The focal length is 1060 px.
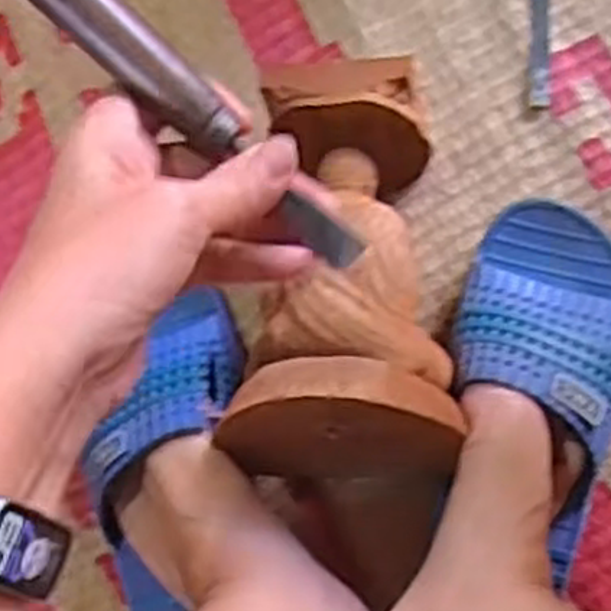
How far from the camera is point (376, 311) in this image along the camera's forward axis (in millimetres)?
464

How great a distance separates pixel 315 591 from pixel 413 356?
0.115 metres

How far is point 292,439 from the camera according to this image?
0.472 meters

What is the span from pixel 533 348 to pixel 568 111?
0.461ft

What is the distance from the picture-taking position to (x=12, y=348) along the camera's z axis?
320 millimetres

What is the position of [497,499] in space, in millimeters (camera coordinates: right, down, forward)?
(80, 81, 435)

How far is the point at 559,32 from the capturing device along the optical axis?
1.824 ft

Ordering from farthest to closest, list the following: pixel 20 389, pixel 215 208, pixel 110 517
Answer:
pixel 110 517 → pixel 215 208 → pixel 20 389

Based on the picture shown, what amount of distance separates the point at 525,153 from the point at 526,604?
247 millimetres

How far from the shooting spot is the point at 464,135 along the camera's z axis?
0.559 m

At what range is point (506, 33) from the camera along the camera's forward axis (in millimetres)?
562

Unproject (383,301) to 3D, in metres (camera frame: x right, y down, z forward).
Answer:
(0.034, -0.002, 0.468)

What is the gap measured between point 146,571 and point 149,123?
9.68 inches

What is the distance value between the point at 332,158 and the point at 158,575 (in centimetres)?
22.1

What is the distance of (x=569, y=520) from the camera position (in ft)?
1.624

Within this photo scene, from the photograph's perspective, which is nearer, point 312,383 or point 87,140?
point 87,140

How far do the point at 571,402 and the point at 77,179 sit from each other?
0.239 m

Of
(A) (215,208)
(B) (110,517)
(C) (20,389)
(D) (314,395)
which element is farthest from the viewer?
(B) (110,517)

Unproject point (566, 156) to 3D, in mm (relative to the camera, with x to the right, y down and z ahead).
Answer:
(134, -76, 543)

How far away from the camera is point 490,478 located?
1.446ft

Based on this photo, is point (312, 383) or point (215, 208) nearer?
point (215, 208)

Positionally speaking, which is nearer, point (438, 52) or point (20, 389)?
point (20, 389)

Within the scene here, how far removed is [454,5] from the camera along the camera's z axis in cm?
57.4
